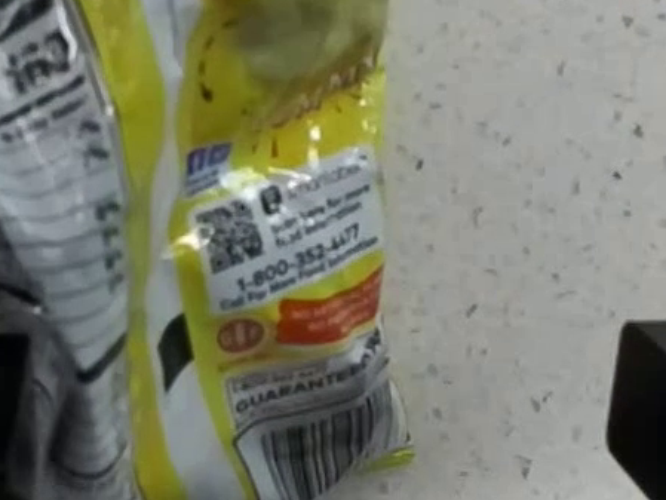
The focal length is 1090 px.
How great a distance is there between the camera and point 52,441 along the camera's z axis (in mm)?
158

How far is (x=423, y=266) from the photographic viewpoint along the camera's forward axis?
23.5 cm

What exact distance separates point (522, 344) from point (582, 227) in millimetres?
28

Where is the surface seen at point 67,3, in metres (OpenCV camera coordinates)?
(-0.033, -0.031, 0.134)

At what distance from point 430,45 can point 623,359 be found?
78mm

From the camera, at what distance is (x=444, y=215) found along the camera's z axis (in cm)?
23.3

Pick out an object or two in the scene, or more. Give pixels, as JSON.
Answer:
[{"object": "yellow bag", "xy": [171, 112]}]

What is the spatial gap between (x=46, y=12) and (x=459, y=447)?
0.15 meters

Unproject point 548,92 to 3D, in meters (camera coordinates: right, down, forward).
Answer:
(0.041, -0.031, 0.230)

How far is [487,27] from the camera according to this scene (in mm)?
221

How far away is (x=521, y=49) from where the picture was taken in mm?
225

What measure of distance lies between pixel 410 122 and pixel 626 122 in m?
0.04

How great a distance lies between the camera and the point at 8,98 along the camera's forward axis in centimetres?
13.4

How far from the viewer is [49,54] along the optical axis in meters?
0.14

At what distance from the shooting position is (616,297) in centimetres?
25.1
